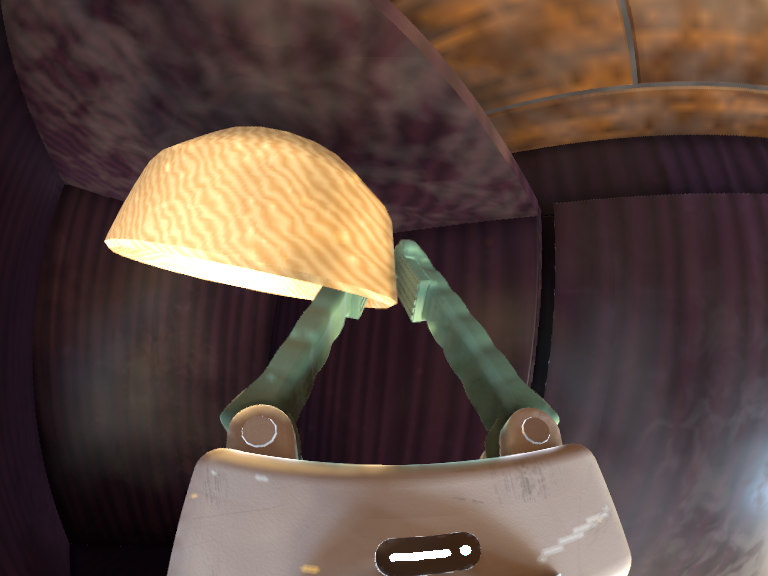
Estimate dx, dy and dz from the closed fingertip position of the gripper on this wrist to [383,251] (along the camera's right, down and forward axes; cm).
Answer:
(-0.1, -0.2, -4.1)

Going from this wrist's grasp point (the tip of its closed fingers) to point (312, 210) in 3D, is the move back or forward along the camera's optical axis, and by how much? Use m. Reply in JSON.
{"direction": "back", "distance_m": 0.074}

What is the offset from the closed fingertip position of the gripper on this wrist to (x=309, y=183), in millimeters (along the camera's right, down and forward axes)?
(-29, -24, -73)

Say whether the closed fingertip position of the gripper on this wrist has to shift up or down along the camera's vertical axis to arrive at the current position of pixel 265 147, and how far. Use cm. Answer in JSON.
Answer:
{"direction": "up", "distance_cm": 3.8}

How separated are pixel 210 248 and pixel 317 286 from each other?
0.532 feet

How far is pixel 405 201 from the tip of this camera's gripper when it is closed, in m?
0.15

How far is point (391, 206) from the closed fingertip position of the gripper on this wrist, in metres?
0.17

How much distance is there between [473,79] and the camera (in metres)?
0.24

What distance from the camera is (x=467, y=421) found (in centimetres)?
28.6

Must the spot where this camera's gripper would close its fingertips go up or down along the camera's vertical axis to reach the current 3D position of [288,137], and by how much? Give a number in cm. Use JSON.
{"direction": "up", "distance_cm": 5.3}

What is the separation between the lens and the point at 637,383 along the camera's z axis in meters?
0.18

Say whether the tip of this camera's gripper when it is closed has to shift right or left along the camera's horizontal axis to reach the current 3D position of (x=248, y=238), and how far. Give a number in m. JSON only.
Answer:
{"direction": "left", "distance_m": 0.044}

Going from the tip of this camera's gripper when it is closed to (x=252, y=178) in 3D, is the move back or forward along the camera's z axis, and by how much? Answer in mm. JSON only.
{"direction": "back", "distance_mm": 84}

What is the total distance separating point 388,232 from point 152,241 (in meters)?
0.11

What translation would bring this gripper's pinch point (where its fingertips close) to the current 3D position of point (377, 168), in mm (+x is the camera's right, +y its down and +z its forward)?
(-6, -90, 68)

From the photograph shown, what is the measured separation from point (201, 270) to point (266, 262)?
0.17 m

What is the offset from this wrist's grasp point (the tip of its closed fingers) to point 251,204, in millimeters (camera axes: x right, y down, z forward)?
(-45, -13, -87)

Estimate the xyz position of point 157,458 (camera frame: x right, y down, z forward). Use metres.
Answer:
(-0.436, 0.328, 0.379)

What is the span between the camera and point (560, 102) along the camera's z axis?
0.23 metres

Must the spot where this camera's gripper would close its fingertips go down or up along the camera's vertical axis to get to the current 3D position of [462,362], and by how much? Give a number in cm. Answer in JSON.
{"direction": "down", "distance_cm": 4.5}
